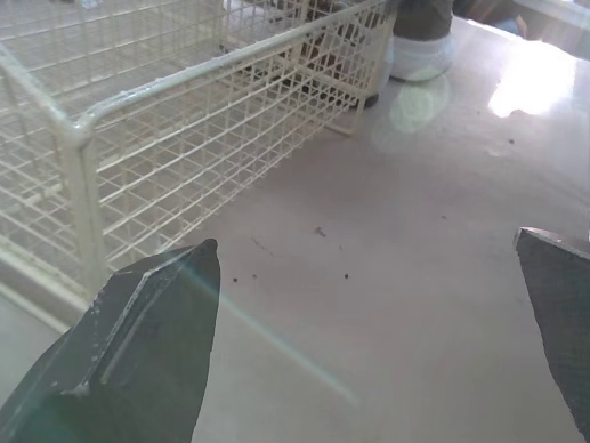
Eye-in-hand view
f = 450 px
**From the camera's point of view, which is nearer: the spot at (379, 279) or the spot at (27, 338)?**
The spot at (27, 338)

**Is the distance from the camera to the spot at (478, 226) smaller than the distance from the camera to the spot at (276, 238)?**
No

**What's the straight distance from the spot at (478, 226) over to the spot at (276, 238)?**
About 13.9 cm

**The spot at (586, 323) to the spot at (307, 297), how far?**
About 15.6 cm

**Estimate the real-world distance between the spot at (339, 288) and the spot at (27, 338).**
About 13.6 cm

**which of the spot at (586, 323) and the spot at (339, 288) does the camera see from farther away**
The spot at (339, 288)

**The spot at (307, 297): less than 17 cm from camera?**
No

